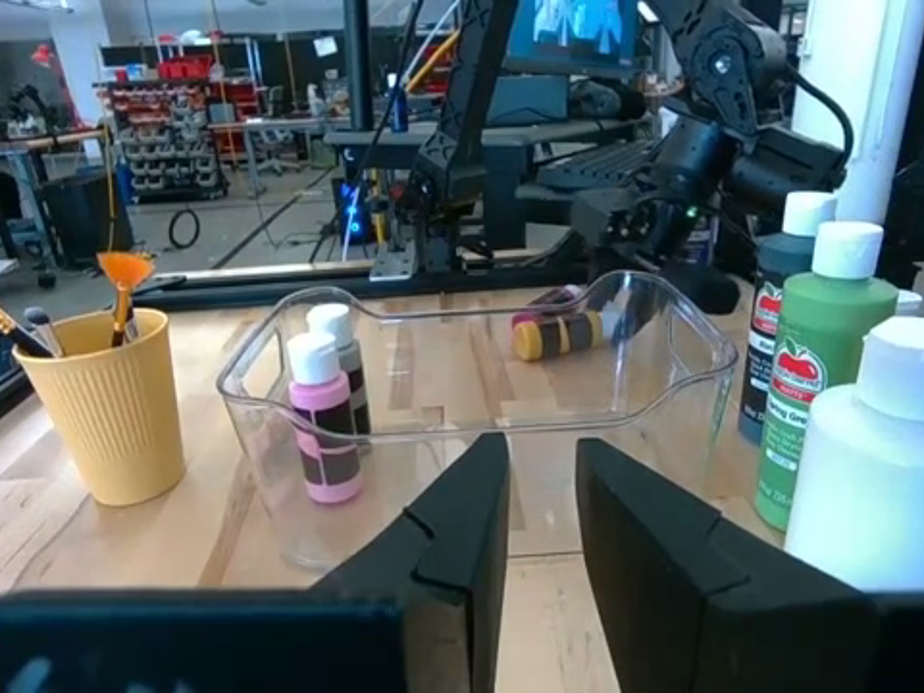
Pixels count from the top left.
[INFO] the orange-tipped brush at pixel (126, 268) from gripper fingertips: 33.9 cm
